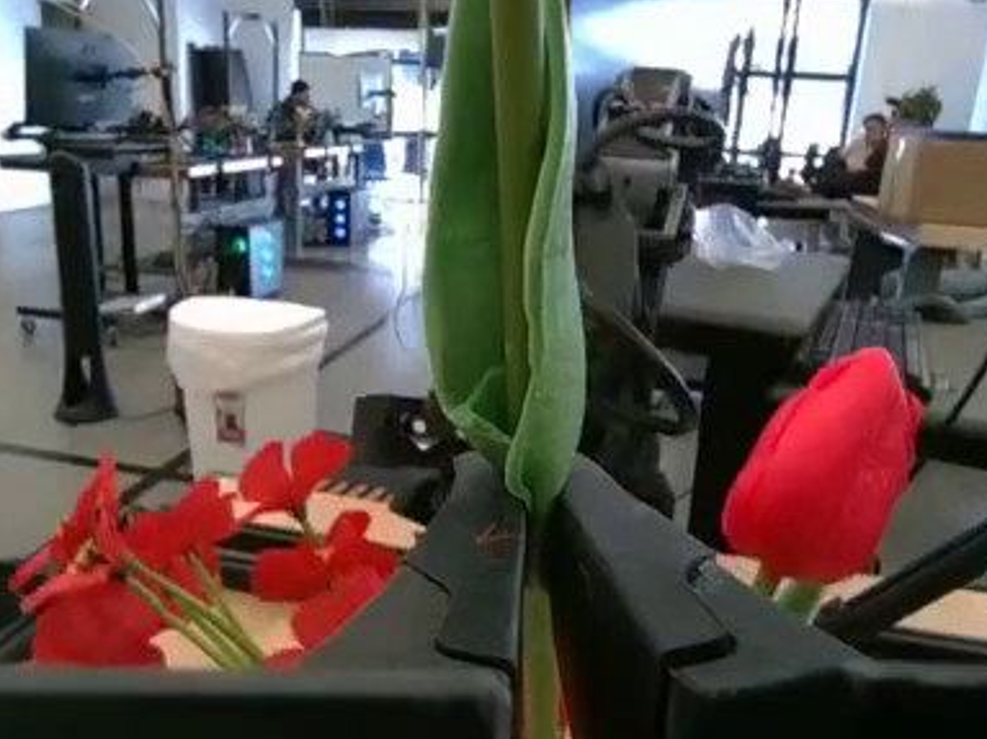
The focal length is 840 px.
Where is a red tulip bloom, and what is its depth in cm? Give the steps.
Position in the image: (818, 487)
Opposite edges: (776, 574), (886, 353)
Apparent size = √((886 - 776)² + (574 - 353)²) = 247 px
True size ≈ 4.7 cm
Depth = focal length · true size / apparent size = 840 · 4.7 / 247 = 16.0 cm
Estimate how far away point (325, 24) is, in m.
5.75
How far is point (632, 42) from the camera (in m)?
1.19
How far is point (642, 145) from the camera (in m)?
0.48
